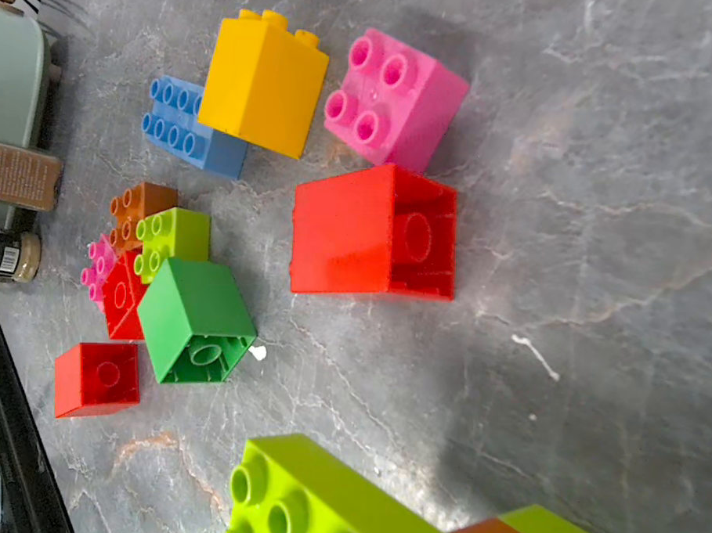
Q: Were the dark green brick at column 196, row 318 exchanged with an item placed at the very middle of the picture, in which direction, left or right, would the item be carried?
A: left
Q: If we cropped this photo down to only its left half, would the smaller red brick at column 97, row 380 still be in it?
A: yes
